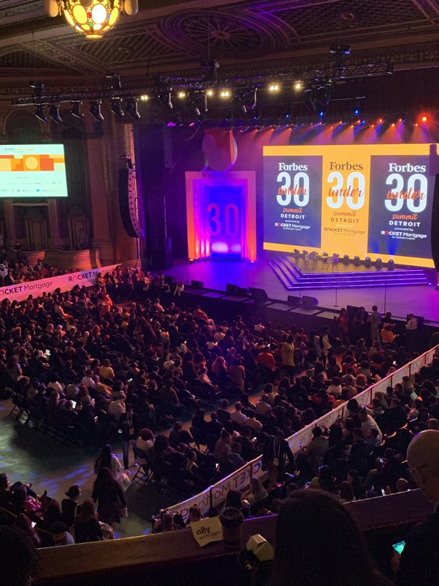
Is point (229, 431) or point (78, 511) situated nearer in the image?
point (78, 511)

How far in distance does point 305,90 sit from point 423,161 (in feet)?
18.9

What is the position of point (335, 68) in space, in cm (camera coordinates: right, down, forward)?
(209, -406, 1132)

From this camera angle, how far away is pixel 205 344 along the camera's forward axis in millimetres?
12586

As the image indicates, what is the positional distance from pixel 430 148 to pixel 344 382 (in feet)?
31.3

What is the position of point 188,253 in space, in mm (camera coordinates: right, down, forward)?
(-1146, -1450, 23038)

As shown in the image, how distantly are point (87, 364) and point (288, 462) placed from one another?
5.10m

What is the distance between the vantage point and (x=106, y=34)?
16.0m

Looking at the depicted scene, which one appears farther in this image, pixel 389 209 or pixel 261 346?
pixel 389 209

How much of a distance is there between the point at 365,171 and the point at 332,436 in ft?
40.6

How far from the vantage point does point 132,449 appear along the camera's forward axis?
9496 millimetres

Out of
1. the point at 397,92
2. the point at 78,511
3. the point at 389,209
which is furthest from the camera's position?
the point at 389,209

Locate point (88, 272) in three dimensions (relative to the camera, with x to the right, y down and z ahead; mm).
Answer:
(-4157, -643, 19983)

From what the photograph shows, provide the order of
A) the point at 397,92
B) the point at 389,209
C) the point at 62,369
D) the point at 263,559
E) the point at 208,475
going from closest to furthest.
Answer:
the point at 263,559 < the point at 208,475 < the point at 62,369 < the point at 397,92 < the point at 389,209

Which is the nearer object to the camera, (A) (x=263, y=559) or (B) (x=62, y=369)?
(A) (x=263, y=559)

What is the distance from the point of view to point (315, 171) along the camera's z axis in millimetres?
19337

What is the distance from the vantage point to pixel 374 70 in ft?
39.3

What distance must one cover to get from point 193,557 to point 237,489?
198 inches

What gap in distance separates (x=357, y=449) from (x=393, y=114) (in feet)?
29.3

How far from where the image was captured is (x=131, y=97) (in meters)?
14.8

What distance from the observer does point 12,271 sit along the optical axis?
18909 mm

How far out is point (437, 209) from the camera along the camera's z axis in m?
12.2

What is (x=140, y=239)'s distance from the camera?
2150cm
